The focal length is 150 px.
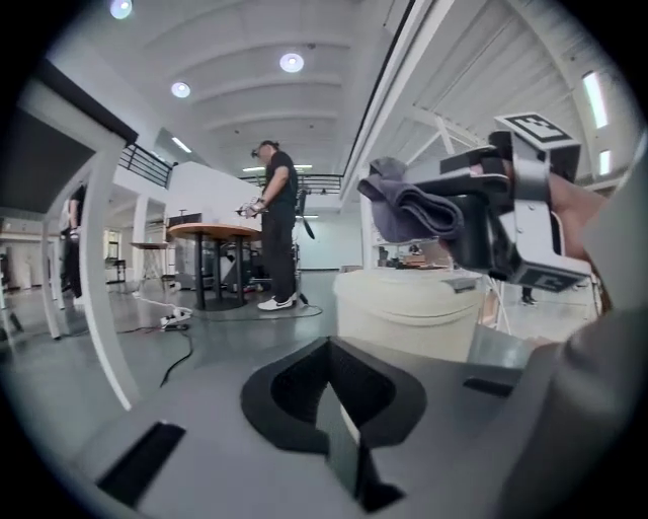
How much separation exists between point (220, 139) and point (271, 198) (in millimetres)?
7024

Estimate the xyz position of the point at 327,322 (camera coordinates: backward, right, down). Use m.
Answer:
(-1.056, 0.012, 0.451)

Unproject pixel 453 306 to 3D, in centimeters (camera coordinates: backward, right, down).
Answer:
(-14.2, 14.6, 5.3)

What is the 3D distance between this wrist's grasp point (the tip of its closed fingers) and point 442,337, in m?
0.144

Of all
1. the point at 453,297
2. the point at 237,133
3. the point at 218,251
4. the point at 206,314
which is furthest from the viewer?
the point at 237,133

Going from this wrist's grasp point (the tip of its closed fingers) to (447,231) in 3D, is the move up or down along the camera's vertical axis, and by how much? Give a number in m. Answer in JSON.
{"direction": "up", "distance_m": 0.084}

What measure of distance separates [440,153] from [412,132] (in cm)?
132.5

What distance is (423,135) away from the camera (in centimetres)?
196.1

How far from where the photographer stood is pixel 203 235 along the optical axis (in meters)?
1.266

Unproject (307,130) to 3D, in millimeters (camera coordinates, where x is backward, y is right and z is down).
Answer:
(-4988, -741, -5199)

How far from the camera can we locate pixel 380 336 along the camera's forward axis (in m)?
0.190

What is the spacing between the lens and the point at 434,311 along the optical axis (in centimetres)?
14.3

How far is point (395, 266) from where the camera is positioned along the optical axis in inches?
83.23

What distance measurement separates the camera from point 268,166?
128.0cm

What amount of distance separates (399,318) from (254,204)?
1.320 metres

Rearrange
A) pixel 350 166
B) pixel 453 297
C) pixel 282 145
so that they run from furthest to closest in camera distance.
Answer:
pixel 282 145
pixel 350 166
pixel 453 297

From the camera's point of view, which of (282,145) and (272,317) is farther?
(282,145)

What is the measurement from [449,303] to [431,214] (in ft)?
0.337

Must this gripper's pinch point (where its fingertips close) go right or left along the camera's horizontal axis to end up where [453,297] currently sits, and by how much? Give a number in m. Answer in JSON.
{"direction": "right", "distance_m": 0.139}

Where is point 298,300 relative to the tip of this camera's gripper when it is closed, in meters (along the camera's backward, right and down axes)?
(-1.558, -0.318, 0.397)

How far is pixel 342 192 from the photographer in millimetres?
4633

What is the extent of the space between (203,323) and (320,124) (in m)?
6.879

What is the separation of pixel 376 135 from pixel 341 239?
4405 mm

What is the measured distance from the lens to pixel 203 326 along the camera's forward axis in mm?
836

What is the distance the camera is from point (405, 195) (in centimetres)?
16.0

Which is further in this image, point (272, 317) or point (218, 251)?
point (218, 251)

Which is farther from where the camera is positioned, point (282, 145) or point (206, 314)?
point (282, 145)
